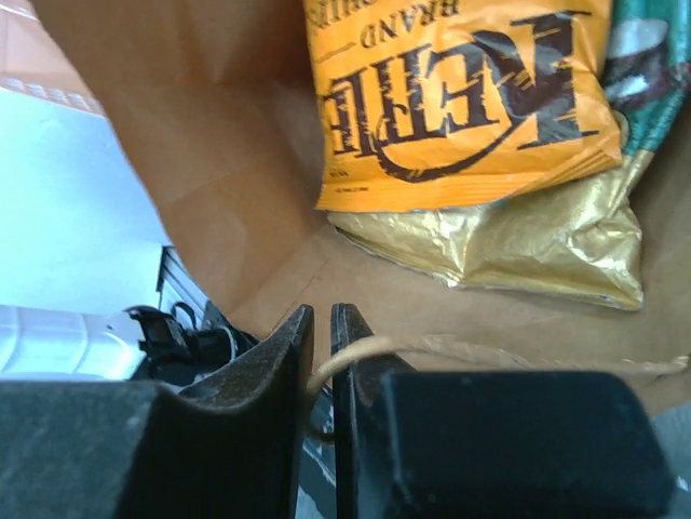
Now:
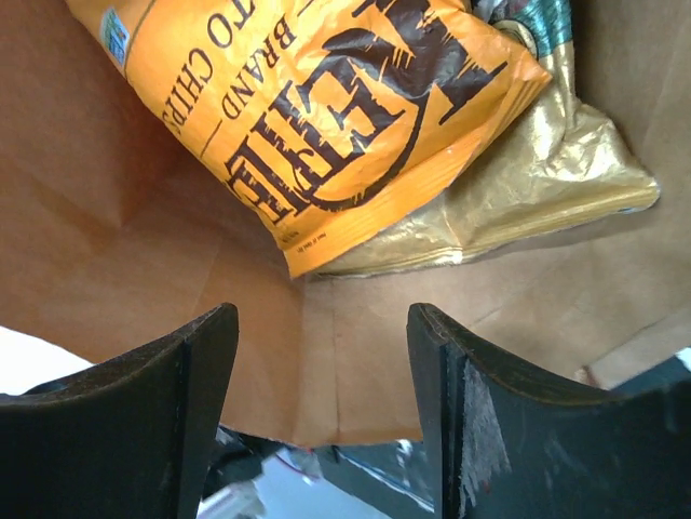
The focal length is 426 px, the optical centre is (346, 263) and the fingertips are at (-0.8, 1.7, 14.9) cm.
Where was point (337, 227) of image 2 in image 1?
[381, 189]
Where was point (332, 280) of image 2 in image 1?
[342, 239]
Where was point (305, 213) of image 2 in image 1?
[365, 159]
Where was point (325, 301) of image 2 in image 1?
[326, 250]
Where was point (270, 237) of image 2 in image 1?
[321, 165]
